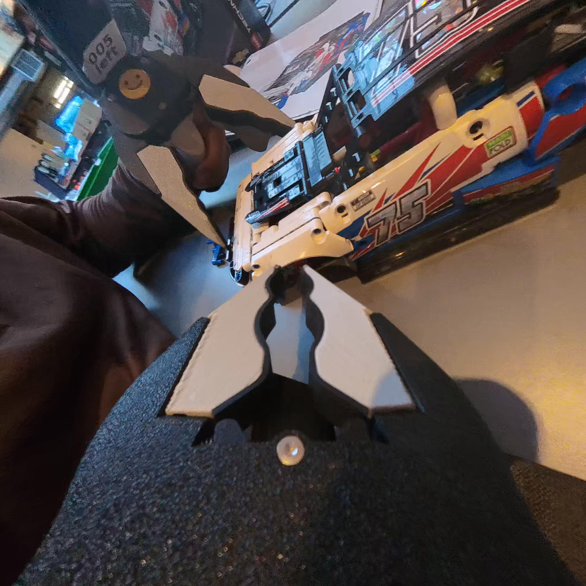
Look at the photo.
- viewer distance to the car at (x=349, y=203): 13 centimetres
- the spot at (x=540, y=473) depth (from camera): 9 centimetres
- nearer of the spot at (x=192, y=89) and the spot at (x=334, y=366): the spot at (x=334, y=366)
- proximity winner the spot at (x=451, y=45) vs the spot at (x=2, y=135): the spot at (x=451, y=45)
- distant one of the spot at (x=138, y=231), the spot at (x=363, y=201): the spot at (x=138, y=231)
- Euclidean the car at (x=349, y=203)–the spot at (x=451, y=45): 7 centimetres
